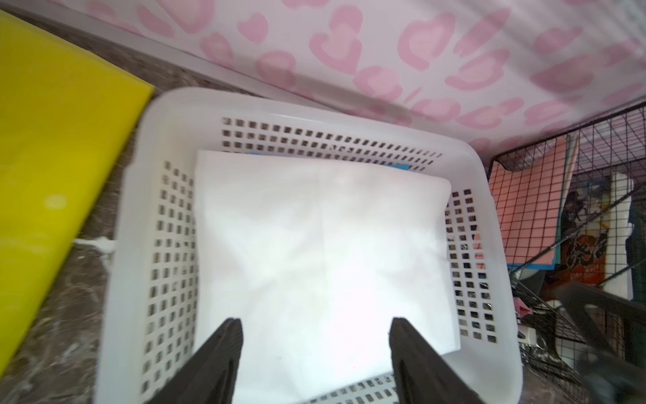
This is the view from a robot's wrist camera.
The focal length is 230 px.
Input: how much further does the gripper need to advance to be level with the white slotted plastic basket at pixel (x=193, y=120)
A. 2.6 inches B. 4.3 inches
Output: B
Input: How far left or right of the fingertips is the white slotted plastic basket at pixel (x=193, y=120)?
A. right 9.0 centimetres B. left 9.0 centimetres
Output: B
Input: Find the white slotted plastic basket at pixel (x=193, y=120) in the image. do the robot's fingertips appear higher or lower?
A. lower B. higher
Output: A
